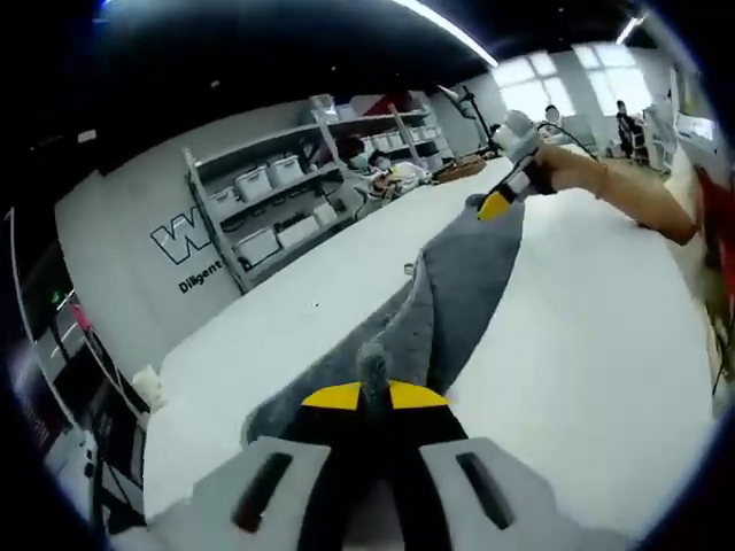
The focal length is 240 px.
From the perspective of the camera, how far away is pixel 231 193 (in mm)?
1868

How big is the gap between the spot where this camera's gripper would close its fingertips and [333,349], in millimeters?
190

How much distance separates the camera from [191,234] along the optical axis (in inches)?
77.18

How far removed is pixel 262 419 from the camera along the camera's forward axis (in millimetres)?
214

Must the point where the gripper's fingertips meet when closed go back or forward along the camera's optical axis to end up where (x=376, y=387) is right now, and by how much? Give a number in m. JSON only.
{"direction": "back", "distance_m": 0.023}

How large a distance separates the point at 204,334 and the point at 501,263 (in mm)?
864

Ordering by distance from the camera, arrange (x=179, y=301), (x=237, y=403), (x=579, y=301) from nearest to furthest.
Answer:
(x=579, y=301) < (x=237, y=403) < (x=179, y=301)

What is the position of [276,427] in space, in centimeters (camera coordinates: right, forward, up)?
(-9.8, 19.8, -15.4)

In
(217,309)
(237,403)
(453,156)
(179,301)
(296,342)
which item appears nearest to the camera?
(237,403)

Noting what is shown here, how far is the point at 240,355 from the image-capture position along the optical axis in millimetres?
408

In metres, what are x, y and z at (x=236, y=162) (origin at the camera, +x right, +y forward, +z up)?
(-1.436, 2.058, 1.194)

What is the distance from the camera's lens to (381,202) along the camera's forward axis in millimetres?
1667

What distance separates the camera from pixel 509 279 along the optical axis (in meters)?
0.273

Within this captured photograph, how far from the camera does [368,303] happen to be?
38.8cm

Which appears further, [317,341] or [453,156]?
[453,156]

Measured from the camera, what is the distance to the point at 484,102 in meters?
4.217

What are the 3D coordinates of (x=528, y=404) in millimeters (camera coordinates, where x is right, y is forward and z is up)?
(112, 129, -92)

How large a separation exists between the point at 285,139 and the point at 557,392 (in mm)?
2854

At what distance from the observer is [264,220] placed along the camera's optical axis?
253.7 cm

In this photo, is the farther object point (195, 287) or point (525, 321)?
point (195, 287)

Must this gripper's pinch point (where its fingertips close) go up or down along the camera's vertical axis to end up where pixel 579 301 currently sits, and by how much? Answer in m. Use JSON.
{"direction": "up", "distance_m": 0.025}

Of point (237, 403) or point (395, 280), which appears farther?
point (395, 280)

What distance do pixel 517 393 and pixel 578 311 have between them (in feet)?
0.356

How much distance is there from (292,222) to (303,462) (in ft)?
9.745

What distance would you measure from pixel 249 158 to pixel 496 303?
9.215ft

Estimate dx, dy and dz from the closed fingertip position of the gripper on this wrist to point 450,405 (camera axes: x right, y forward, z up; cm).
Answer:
(6.4, 4.0, -5.1)

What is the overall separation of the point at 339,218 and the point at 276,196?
88.8 cm
